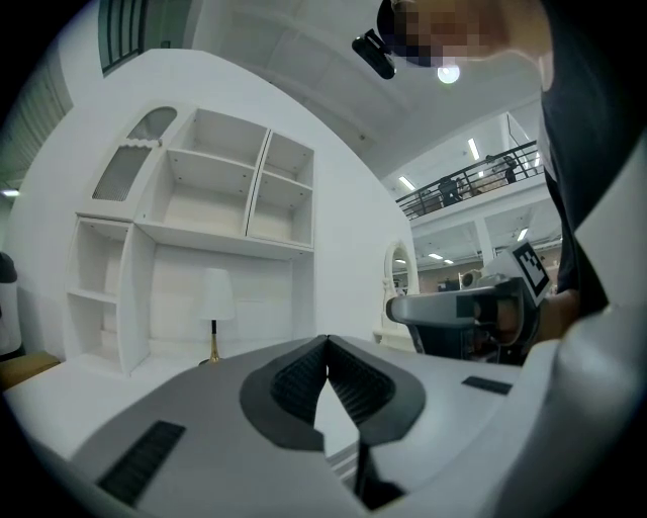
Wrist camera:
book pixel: Book not visible.
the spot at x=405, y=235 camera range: 177.7 cm.
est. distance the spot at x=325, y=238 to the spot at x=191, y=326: 88.1 cm.
